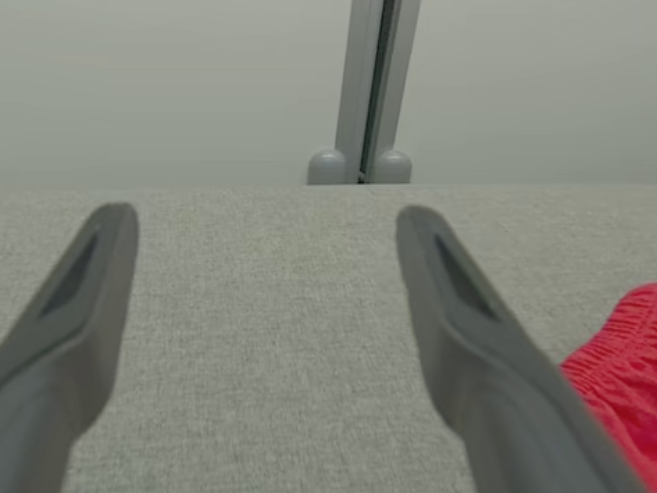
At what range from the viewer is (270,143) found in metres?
0.688

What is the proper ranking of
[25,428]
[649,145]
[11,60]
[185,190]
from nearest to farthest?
[25,428]
[185,190]
[11,60]
[649,145]

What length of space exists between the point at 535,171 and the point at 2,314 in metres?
0.616

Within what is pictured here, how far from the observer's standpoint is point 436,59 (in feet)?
2.182

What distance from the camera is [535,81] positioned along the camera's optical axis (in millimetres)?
693

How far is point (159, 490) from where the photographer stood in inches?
8.47

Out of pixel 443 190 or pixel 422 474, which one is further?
pixel 443 190

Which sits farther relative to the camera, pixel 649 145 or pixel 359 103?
pixel 649 145

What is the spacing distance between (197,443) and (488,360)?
173 mm

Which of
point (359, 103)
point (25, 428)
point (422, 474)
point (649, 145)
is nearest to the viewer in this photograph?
point (25, 428)

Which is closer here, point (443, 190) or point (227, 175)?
point (443, 190)

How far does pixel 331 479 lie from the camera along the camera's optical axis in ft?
0.736

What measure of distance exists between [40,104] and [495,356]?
638 millimetres

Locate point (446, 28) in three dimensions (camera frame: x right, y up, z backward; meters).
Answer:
(0.115, 0.212, -0.647)

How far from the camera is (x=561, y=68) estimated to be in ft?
2.262

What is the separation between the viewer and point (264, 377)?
259 millimetres

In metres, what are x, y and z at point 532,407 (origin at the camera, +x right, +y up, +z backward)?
(0.021, -0.017, -0.073)

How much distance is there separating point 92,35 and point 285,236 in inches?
14.32

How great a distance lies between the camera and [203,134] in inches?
26.37

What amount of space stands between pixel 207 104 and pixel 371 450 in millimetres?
484

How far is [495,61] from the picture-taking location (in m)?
0.676

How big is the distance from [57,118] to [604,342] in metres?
0.554

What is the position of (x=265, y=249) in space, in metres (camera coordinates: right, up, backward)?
(-0.031, -0.001, -0.335)
